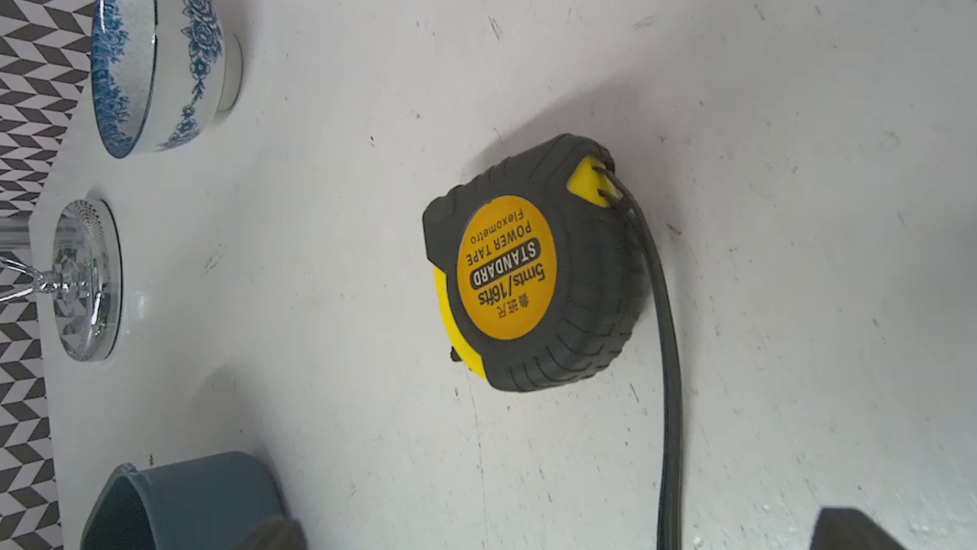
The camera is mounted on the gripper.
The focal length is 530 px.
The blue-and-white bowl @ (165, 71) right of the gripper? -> no
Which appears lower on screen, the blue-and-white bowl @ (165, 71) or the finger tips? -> the finger tips
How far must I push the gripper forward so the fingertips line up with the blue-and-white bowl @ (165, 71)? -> 225 millimetres
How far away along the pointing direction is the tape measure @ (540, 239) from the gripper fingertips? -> 73 millimetres
